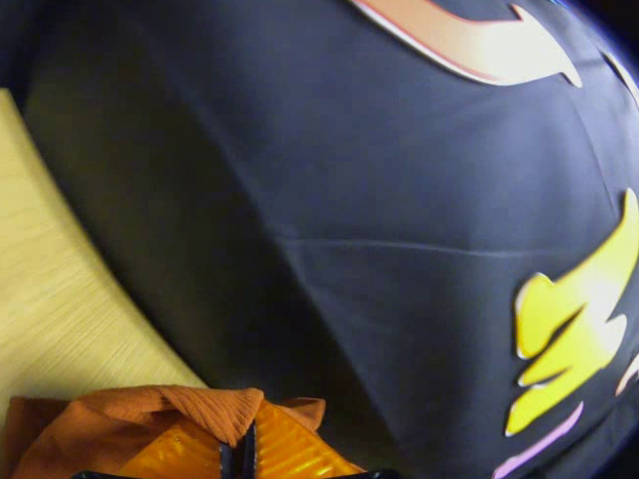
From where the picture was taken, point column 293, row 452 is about 0.08 m away.
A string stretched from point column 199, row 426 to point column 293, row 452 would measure 0.04 m.
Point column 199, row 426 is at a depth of 0.09 m.
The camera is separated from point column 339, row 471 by 0.07 m.
